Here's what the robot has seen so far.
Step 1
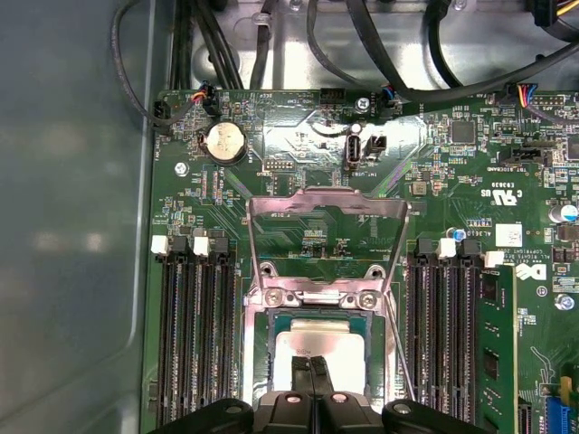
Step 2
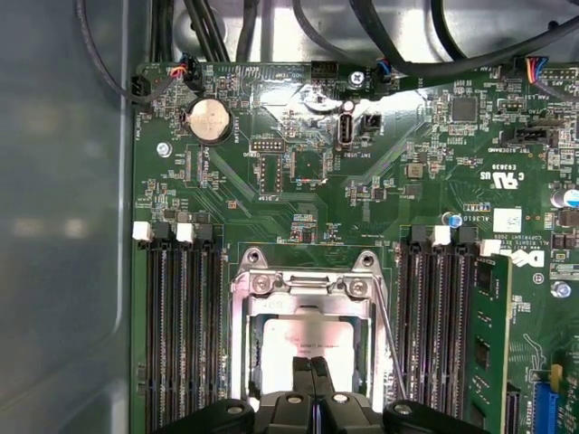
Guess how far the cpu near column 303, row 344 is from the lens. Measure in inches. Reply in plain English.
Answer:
Relative to the camera, the cpu near column 303, row 344 sits at a depth of 6.6 inches.
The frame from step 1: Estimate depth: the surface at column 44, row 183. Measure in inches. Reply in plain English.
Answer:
The surface at column 44, row 183 lies at roughly 4.6 inches from the camera.
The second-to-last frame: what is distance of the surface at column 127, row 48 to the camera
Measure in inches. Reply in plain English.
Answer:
The surface at column 127, row 48 is at a depth of 6.6 inches.
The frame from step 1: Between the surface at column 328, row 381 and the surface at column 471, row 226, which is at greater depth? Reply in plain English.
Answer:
Given the surface at column 328, row 381 and the surface at column 471, row 226, the farther one from the lens is the surface at column 471, row 226.
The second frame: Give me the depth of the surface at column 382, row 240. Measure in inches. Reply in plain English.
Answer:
Measured from the camera, the surface at column 382, row 240 is 6.9 inches away.
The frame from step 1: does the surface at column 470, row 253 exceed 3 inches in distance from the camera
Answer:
Yes
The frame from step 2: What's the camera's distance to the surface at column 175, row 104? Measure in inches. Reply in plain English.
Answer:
The surface at column 175, row 104 sits 7.0 inches from the camera.
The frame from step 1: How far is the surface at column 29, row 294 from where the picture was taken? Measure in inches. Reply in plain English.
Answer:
The camera is separated from the surface at column 29, row 294 by 4.4 inches.
